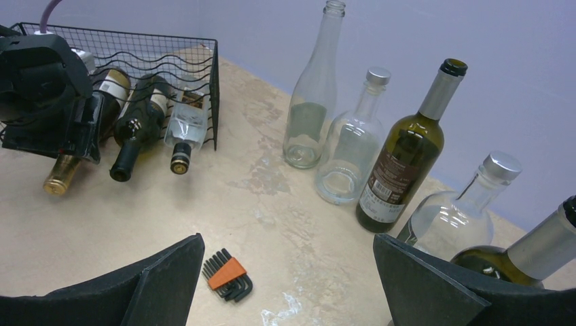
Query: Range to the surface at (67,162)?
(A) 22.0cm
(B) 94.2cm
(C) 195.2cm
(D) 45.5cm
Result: D
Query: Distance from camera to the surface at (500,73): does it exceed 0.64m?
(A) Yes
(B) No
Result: B
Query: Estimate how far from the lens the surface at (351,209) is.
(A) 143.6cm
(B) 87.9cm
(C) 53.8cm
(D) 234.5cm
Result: C
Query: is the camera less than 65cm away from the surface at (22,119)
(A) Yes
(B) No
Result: A
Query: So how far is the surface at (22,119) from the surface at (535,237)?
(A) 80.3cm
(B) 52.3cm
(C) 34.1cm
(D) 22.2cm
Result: B
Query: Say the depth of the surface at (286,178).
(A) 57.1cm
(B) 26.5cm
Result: A
